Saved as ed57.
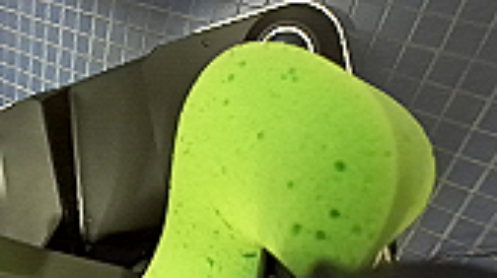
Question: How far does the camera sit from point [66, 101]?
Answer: Point [66, 101] appears at a camera distance of 42.0 centimeters.

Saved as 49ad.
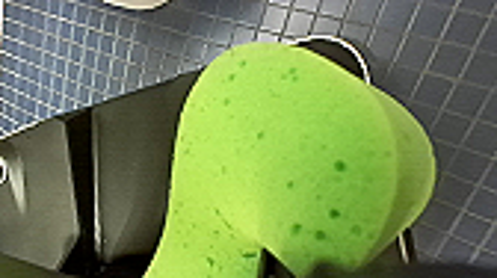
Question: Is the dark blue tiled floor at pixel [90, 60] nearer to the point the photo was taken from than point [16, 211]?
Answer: Nope.

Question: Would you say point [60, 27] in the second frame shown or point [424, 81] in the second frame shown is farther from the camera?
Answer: From the camera's viewpoint, the farther of point [60, 27] in the second frame shown and point [424, 81] in the second frame shown is point [60, 27] in the second frame shown.

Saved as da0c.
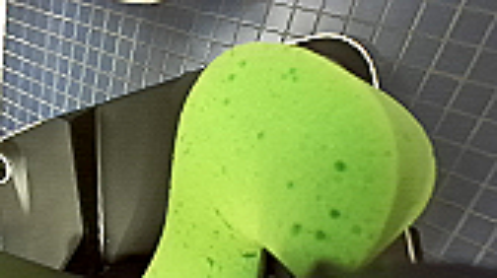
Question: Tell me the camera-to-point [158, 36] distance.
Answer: The estimated depth of point [158, 36] from the camera is 64.5 centimeters.

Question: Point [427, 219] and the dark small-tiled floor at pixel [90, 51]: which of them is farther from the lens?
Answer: In this photo, of point [427, 219] and the dark small-tiled floor at pixel [90, 51], the more distant one is the dark small-tiled floor at pixel [90, 51].

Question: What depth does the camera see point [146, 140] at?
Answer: Point [146, 140] is at a depth of 39.3 centimeters.

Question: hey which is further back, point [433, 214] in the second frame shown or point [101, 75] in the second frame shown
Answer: Out of point [433, 214] in the second frame shown and point [101, 75] in the second frame shown, the one further from the camera is point [101, 75] in the second frame shown.

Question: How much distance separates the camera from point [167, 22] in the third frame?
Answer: The distance between the lens and point [167, 22] in the third frame is 63.1 centimeters.

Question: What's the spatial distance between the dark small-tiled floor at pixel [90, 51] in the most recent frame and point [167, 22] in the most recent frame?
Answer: Straight-line distance, the dark small-tiled floor at pixel [90, 51] in the most recent frame to point [167, 22] in the most recent frame: 26.6 centimeters.

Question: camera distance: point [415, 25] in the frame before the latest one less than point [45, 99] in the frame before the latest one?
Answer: Yep.

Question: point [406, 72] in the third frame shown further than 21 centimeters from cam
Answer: Yep.

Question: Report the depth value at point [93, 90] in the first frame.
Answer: From where the picture was taken, point [93, 90] in the first frame is about 41.1 centimeters away.

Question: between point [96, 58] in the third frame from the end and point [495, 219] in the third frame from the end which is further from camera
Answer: In terms of distance to the camera, between point [96, 58] in the third frame from the end and point [495, 219] in the third frame from the end the larger belongs to point [96, 58] in the third frame from the end.

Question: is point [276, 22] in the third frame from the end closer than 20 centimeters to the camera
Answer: Nope.

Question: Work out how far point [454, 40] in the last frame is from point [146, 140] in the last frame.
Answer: The estimated distance from point [146, 140] in the last frame to point [454, 40] in the last frame is 52.9 centimeters.

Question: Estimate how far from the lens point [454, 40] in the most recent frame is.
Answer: The distance from the camera to point [454, 40] in the most recent frame is 42.9 centimeters.

